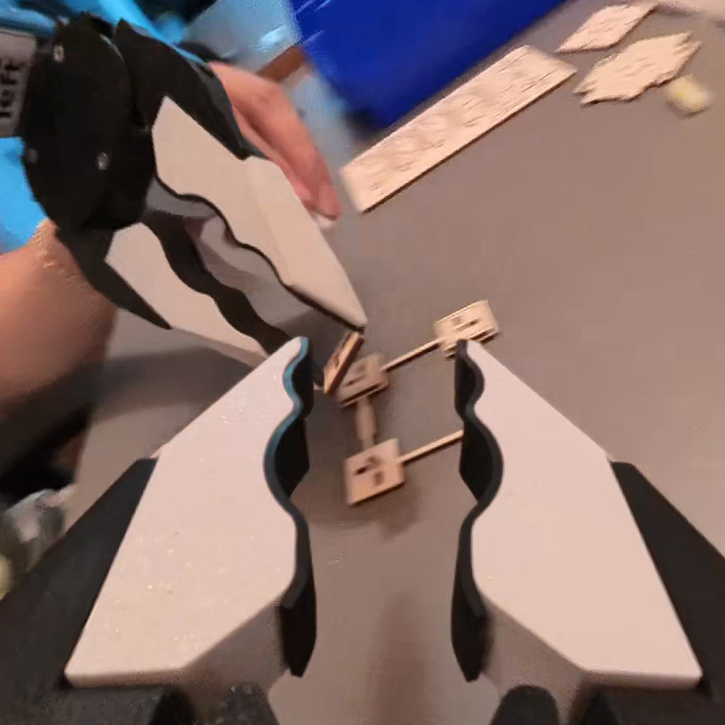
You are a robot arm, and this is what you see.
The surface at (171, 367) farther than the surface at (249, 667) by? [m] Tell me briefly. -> Close to 0.349m.
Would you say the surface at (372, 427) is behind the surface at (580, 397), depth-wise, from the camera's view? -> Yep
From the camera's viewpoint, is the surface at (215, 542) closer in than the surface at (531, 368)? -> Yep
